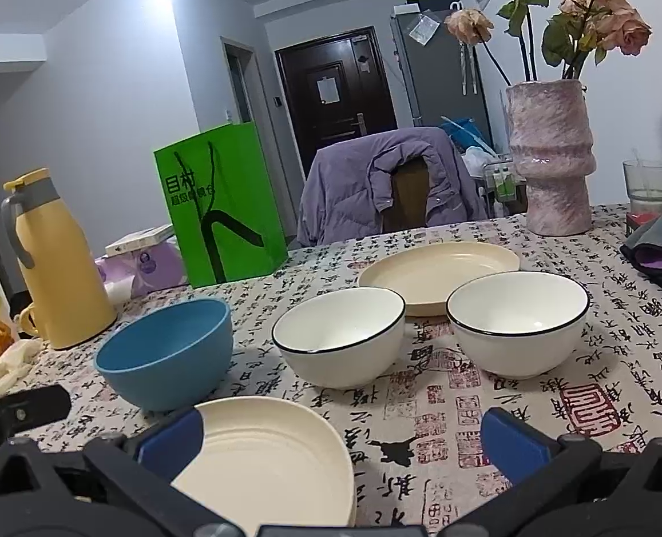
Measure how far pixel (x=467, y=247) and pixel (x=448, y=55) are from each other. (in feet) No need to be exact.
Answer:
9 ft
Estimate depth: pixel (x=155, y=196). (in feet) No need to be exact.
Answer:
10 ft
Estimate the real-world distance between pixel (x=520, y=65) and pixel (x=563, y=396). (in feet) No need to be exact.
Answer:
7 ft
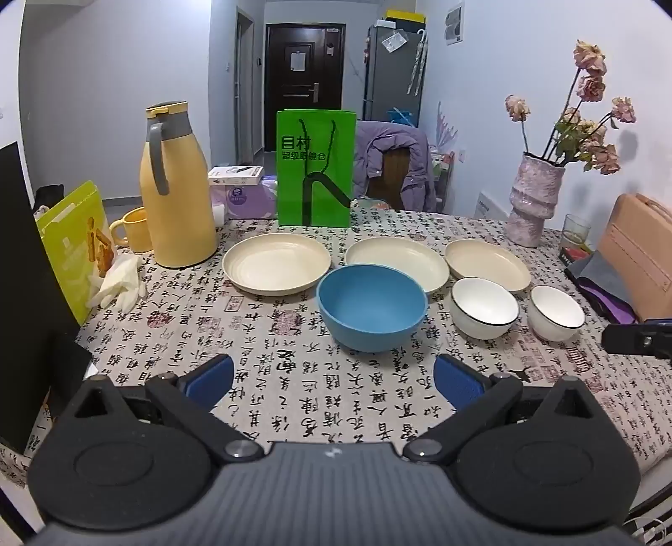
Measure how far pixel (x=334, y=38) and pixel (x=192, y=114) are from each other. (in feet) No need to be exact.
Answer:
9 ft
Estimate depth: pixel (x=122, y=165). (in feet) No need to be exact.
Answer:
8 ft
Estimate the real-world distance between pixel (x=319, y=330) and pixel (x=122, y=165). (in feet) No need to be exact.
Answer:
11 ft
